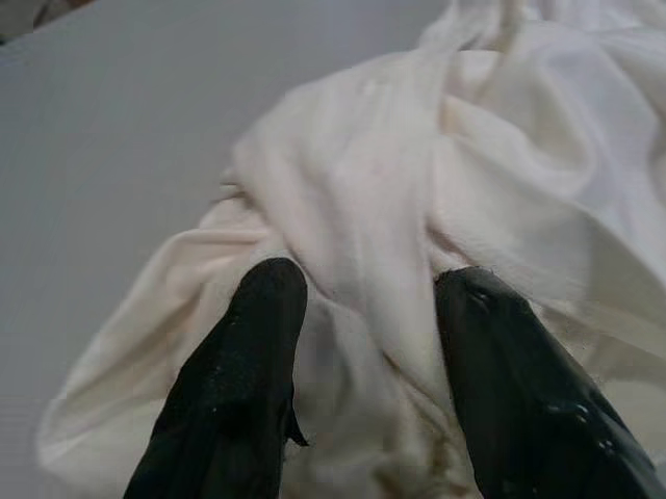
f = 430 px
Prompt: Give the 3D distance separating the point at (367, 345) and the point at (311, 359).
Response: 1.3 centimeters

Prompt: Where along the depth axis is the point at (367, 345), counting from the camera?
Response: 9.4 centimeters

Prompt: What depth would a depth sensor at the camera report for the point at (341, 464)?
Response: 9.4 centimeters

